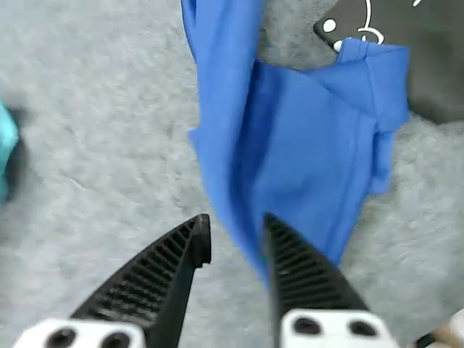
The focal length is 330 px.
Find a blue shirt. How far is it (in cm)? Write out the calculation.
Position in the image: (304, 145)
Opposite edges: (192, 142), (393, 142)
Span in the image = 393 - 192 = 201 px
Actual span ~ 16.0 cm
Distance from the camera = focal length * actual span / span in the image = 330 * 16.0 / 201 = 26.3 cm
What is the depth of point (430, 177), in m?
0.266
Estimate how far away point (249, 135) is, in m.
0.257
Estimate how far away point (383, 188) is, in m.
0.255
